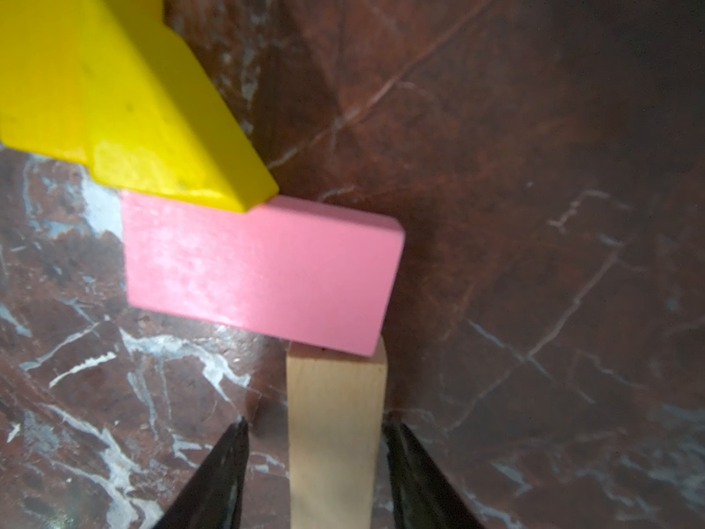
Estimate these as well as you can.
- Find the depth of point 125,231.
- ~61 mm
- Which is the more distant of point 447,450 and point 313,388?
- point 447,450
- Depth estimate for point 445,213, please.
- ~77 mm
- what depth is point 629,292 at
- ~85 mm
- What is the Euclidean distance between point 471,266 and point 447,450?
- ~59 mm
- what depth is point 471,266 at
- ~81 mm
